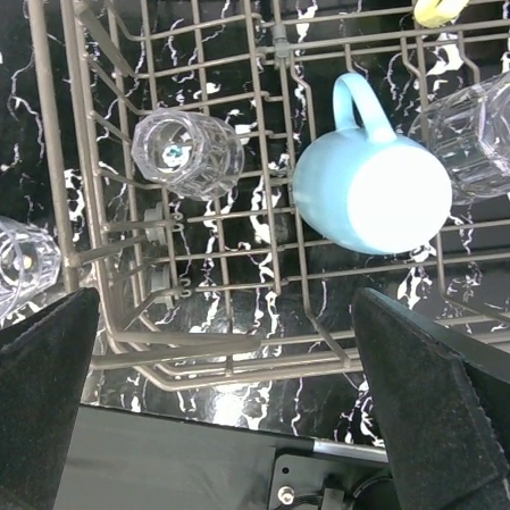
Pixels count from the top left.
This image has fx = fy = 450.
**Question:** If the robot turned its wrist camera as little as possible so that the pale yellow mug seen at x=441, y=3 ended up dead centre, would it turn right or left?
**Answer:** Right

**Question:** If the robot must leave behind whichever item appears nearer the bottom of the photo, which of the pale yellow mug seen at x=441, y=3 or the light blue mug seen at x=373, y=191 does it take?
**Answer:** The pale yellow mug

**Question:** If the left and right halves of the photo were swapped, would the pale yellow mug seen at x=441, y=3 end up in the right half?
**Answer:** No

